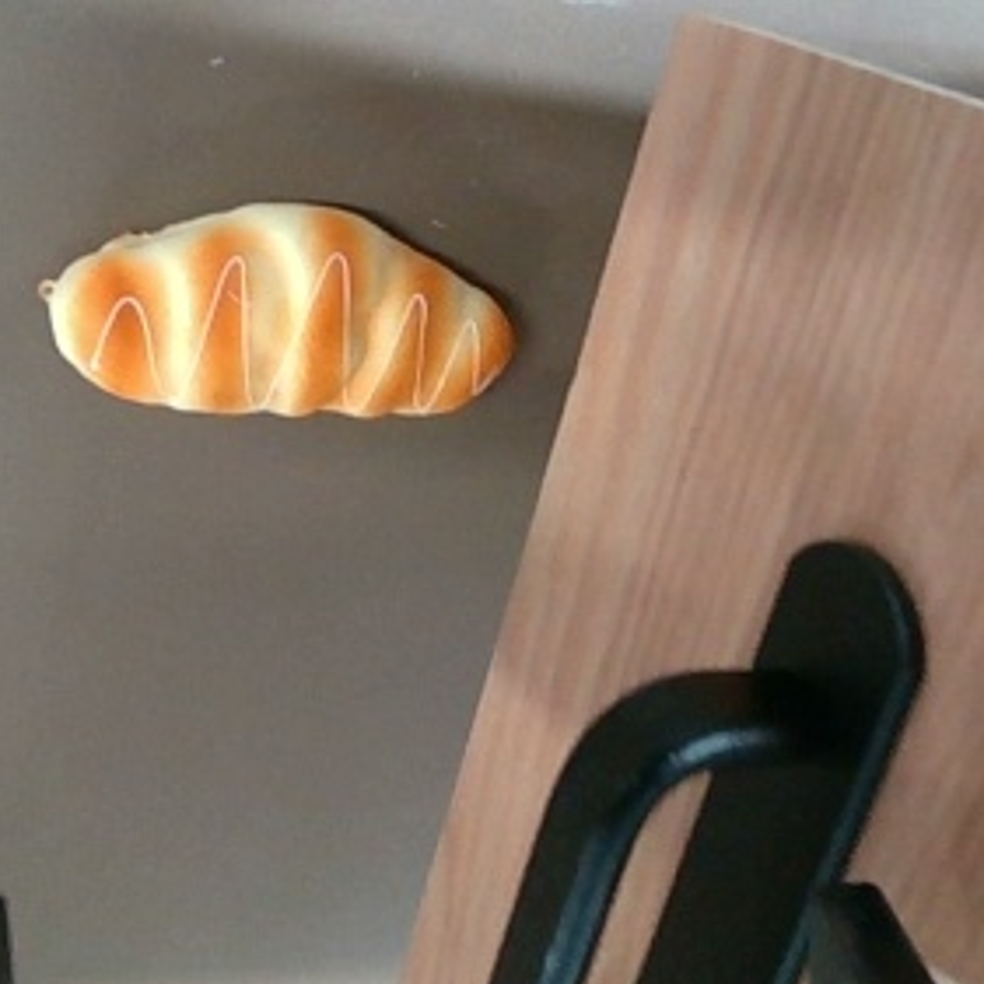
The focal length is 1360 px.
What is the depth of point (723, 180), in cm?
21.8
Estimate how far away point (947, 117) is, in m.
0.17
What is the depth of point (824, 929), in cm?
13.8
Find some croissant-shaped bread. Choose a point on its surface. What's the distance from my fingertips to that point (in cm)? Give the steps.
Where the fingertips would meet: at (403, 847), depth ≈ 16.3 cm
Croissant-shaped bread: at (274, 313), depth ≈ 37.7 cm
Forward = object depth − fingertip depth = 37.7 − 16.3 = 21.4 cm
Right of the fingertips ≈ -5.1 cm
Down from the fingertips ≈ -8.0 cm
Straight-line distance = √(forward² + right² + down²) = √(21.4² + (-5.1)² + (-8.0)²) = 23.4 cm
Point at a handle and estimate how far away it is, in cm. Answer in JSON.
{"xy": [688, 919], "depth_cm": 19.3}
